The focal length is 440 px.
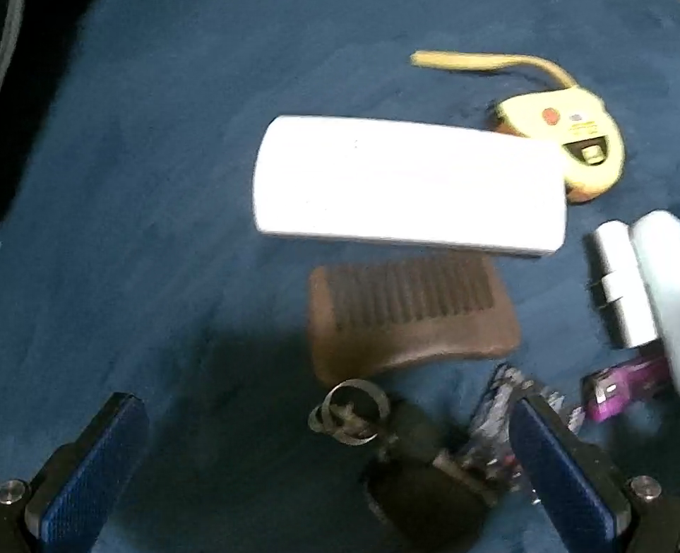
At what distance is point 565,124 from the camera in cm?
20.6

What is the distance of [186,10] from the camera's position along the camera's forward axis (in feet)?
0.77

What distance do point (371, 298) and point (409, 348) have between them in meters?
0.03

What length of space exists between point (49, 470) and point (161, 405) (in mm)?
101

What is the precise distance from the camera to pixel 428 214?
0.19 meters

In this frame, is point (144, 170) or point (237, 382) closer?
point (237, 382)

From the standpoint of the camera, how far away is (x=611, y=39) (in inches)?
10.69

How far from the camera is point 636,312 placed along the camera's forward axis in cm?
17.9

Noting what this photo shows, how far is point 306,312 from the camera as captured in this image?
0.18 metres

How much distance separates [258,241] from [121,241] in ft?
0.22

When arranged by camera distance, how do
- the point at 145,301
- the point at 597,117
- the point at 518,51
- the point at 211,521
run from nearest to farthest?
1. the point at 211,521
2. the point at 145,301
3. the point at 597,117
4. the point at 518,51

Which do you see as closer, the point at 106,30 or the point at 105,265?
the point at 105,265

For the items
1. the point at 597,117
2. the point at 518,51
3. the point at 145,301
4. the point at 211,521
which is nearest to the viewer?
the point at 211,521

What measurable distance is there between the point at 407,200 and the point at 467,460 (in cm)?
11.5

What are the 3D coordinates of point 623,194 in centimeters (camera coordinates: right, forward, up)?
(17.4, 22.3, 5.0)

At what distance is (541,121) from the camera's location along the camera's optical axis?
20.5 centimetres

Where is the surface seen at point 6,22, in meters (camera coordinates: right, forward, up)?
(-0.183, 0.155, 0.140)

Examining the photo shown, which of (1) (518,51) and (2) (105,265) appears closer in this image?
(2) (105,265)

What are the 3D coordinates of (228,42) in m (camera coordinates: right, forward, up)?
(-0.066, 0.226, 0.140)

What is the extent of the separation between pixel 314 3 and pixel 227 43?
2.60 inches

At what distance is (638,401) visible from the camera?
18.2 cm

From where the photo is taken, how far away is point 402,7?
0.25m

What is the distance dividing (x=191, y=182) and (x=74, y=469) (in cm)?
15.4
